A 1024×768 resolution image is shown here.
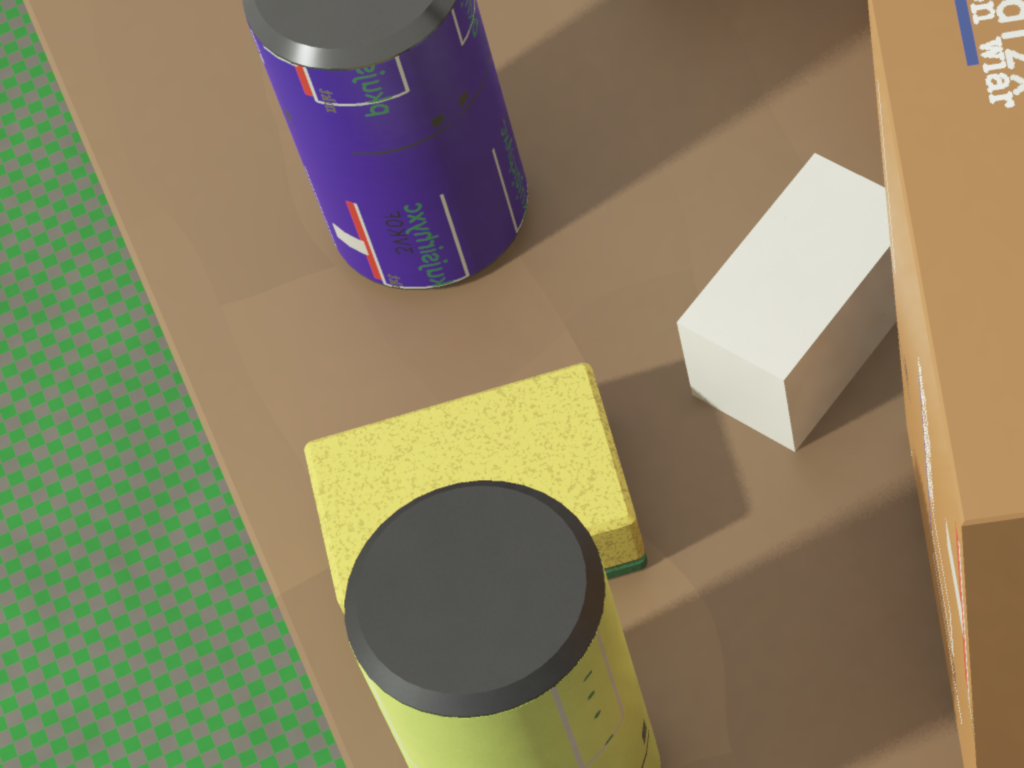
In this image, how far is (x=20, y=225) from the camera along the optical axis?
2.044 meters

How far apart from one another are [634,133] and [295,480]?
0.534 ft

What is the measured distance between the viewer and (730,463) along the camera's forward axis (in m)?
0.820

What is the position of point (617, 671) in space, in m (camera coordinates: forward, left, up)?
(0.692, -0.027, -0.073)

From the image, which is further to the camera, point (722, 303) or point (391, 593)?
point (722, 303)

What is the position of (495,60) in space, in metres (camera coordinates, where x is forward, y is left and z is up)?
(0.918, 0.006, 0.109)

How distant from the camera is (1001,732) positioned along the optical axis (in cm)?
65.6

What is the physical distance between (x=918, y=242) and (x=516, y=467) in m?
0.217

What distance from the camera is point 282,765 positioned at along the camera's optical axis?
176.9 centimetres

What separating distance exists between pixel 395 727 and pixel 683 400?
0.607ft

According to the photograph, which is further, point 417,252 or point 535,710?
point 417,252

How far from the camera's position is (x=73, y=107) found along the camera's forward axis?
0.939 m

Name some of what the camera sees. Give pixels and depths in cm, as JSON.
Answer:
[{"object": "block", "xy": [795, 305], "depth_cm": 79.7}]

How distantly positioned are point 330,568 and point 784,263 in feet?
0.530

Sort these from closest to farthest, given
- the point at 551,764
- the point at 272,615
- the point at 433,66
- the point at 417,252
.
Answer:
the point at 551,764
the point at 433,66
the point at 417,252
the point at 272,615

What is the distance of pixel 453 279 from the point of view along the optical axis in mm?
865

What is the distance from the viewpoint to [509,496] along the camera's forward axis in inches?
26.95

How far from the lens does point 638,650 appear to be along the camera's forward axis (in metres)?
0.792
